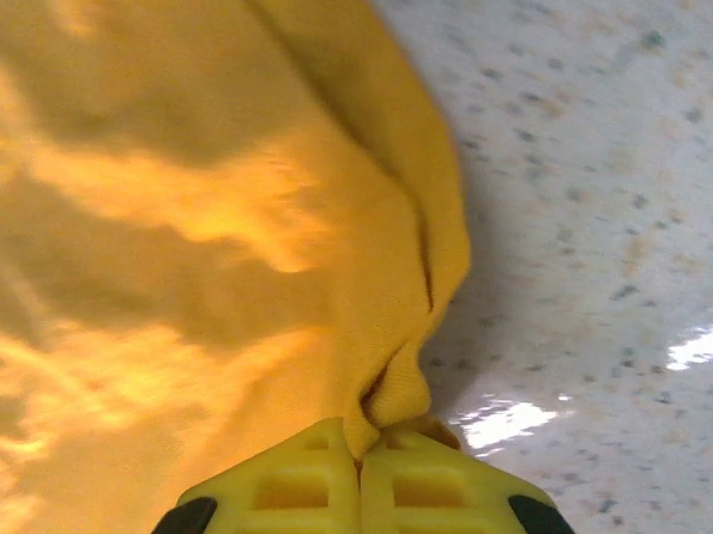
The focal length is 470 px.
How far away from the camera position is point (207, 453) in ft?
0.449

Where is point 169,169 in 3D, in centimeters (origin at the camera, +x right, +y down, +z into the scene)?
(-4.6, -2.4, 11.5)

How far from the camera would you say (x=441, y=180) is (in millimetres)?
98

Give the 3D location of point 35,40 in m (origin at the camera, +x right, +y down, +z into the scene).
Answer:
(-0.083, -0.059, 0.121)

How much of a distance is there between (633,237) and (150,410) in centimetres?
13.4

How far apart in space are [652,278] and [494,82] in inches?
1.93

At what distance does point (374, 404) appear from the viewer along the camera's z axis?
0.286ft

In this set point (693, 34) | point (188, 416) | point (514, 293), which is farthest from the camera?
point (188, 416)

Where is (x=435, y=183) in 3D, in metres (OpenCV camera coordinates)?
(0.016, -0.017, 0.098)

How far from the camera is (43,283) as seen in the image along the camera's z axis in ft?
0.457

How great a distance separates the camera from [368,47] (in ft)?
0.321

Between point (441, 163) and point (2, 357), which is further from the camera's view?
point (2, 357)

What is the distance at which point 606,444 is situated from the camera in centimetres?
10.1

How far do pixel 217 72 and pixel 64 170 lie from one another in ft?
0.175

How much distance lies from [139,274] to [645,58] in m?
0.126

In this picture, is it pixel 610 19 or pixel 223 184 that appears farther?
pixel 223 184

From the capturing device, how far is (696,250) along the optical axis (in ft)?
0.285

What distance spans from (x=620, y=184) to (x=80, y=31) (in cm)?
12.9

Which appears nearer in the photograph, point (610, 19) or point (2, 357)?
point (610, 19)

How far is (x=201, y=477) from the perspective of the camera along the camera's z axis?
0.461 ft

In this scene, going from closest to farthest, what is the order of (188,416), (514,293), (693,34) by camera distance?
1. (693,34)
2. (514,293)
3. (188,416)

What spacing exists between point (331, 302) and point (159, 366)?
56 millimetres

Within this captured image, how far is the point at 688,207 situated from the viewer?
3.37 inches
